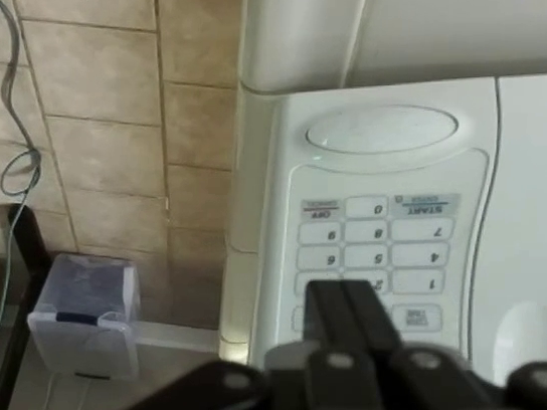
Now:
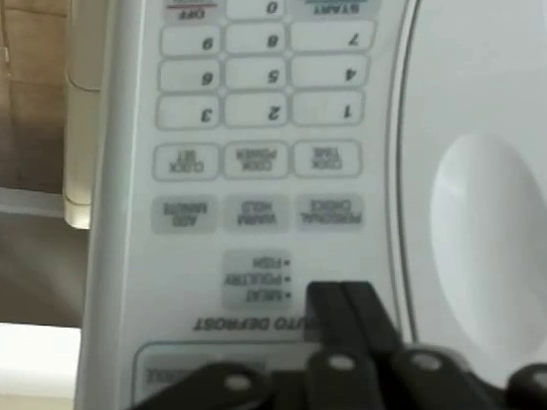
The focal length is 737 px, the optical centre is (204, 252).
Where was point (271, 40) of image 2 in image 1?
[378, 233]
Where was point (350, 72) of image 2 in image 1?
[434, 256]
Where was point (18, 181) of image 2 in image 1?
[171, 317]
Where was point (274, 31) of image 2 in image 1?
[379, 226]
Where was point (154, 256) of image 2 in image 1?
hidden
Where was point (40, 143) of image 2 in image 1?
[193, 281]
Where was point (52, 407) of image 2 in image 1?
out of view
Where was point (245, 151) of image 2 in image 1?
hidden
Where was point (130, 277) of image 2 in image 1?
hidden
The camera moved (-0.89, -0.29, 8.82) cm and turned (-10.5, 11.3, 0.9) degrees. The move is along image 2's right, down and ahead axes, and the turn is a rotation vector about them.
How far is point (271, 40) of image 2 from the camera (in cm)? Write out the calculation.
In image 1: (378, 233)
Lens distortion: small
With the camera's turn undone = (378, 233) rotated by (10.5, -11.3, -0.9) degrees = (230, 96)
Parallax in y = 96 − 40 = 56 px
Pixels from centre = 96 − 252 = -156 px
Depth = (focal length × move down − pixels from centre × move ahead) / parallax = (737 × (-0.29) − (-156) × 8.82) / 56 = (-213.73 − (-1375.92)) / 56 = 1162.19 / 56 = 20.8 cm
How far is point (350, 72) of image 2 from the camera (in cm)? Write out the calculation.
In image 1: (434, 256)
Lens distortion: small
With the camera's turn undone = (434, 256) rotated by (10.5, -11.3, -0.9) degrees = (283, 119)
Parallax in x = 283 − 350 = -67 px
Pixels from centre = 283 − 204 = 79 px
Depth = (focal length × move right − pixels from centre × move ahead) / parallax = (737 × (-0.89) − 79 × 8.82) / (-67) = (-655.93 − 696.78) / (-67) = -1352.71 / (-67) = 20.2 cm
